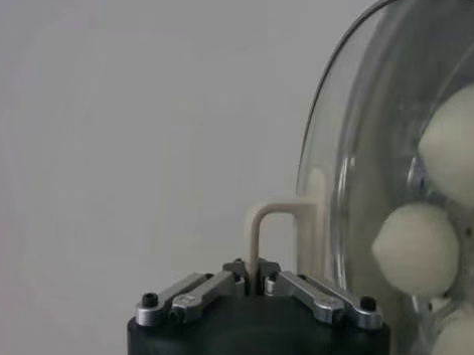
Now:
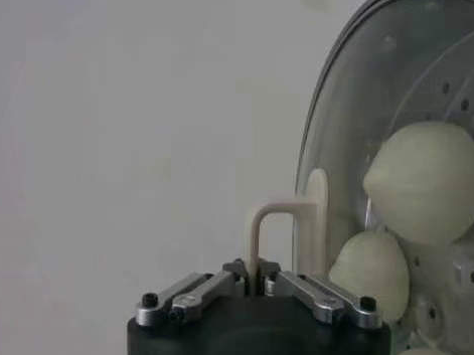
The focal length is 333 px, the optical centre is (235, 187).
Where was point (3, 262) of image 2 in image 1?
[28, 245]
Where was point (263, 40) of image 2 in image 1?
[288, 27]
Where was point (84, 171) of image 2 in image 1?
[108, 156]
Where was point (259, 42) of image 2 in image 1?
[284, 29]
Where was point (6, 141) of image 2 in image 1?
[33, 125]
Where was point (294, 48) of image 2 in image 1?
[320, 36]
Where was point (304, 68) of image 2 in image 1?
[330, 56]
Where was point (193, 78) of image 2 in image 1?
[218, 65]
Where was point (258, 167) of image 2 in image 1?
[281, 154]
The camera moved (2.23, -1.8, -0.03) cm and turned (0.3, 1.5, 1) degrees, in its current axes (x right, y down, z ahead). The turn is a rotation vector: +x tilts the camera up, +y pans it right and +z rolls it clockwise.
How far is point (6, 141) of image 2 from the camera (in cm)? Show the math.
In image 1: (33, 125)
Lens distortion: small
Corrected for the turn = (33, 125) rotated by (-0.3, -1.5, -1) degrees = (20, 129)
Shift in x = 20 - 6 = 14 px
Pixels from centre = 20 - 235 = -215 px
Depth = (focal length * move right - pixels from centre * move ahead) / shift = (333 * 2.23 - (-215) * (-0.03)) / 14 = (742.59 - 6.45) / 14 = 736.14 / 14 = 52.6 cm
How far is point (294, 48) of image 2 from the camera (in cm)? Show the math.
In image 1: (320, 36)
Lens distortion: small
Corrected for the turn = (320, 36) rotated by (-0.3, -1.5, -1) degrees = (308, 38)
Shift in x = 308 - 294 = 14 px
Pixels from centre = 308 - 235 = 73 px
Depth = (focal length * move right - pixels from centre * move ahead) / shift = (333 * 2.23 - 73 * (-0.03)) / 14 = (742.59 - (-2.19)) / 14 = 744.78 / 14 = 53.2 cm
